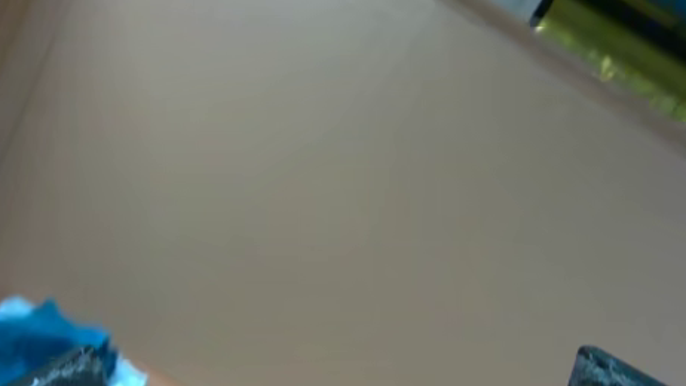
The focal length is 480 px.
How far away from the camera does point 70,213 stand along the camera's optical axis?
2.562 feet

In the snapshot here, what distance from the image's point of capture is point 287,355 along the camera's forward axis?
791mm

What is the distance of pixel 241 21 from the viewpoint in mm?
700

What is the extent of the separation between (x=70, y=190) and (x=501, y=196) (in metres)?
0.677

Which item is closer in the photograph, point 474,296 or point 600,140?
point 600,140

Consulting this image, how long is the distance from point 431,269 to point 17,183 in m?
0.684

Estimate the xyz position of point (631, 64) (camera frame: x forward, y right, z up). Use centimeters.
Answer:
(265.6, 159.7, 70.9)

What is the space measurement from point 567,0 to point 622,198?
2.351m

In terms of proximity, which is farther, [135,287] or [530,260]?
[135,287]

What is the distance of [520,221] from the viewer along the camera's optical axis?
712 millimetres

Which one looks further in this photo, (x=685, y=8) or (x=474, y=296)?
(x=685, y=8)

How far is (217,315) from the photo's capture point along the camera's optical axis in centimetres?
78.9

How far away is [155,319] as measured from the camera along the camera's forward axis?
80.3 cm

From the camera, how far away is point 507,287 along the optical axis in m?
0.732

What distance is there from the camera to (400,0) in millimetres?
674

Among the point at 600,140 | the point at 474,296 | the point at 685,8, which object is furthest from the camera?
the point at 685,8

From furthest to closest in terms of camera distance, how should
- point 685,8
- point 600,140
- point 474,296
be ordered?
point 685,8 > point 474,296 > point 600,140

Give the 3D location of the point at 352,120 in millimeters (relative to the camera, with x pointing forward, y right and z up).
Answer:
(711, 14, 105)

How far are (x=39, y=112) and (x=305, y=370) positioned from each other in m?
0.594

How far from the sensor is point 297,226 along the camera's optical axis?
0.748m

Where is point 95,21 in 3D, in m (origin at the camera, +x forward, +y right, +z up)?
(0.720, -0.371, 0.257)

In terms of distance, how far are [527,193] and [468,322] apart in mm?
220

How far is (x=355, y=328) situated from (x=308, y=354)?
9.2 cm
